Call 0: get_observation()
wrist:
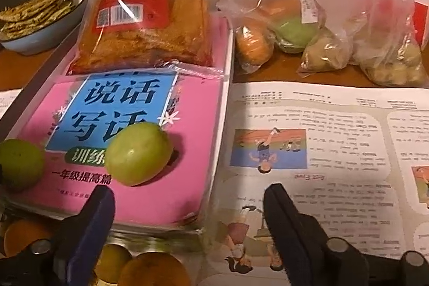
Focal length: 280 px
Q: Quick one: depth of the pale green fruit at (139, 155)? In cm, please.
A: 18 centimetres.
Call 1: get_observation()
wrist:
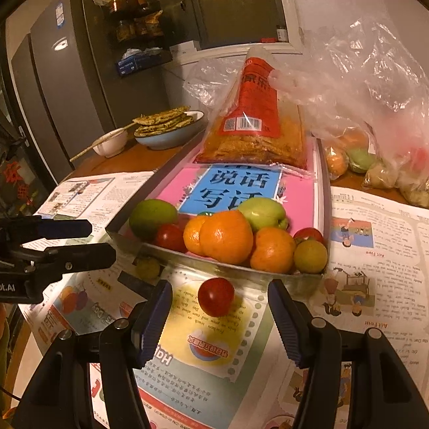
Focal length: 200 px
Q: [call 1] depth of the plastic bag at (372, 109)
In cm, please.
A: 17 centimetres.
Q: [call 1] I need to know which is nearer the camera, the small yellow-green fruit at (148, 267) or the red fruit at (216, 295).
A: The red fruit.
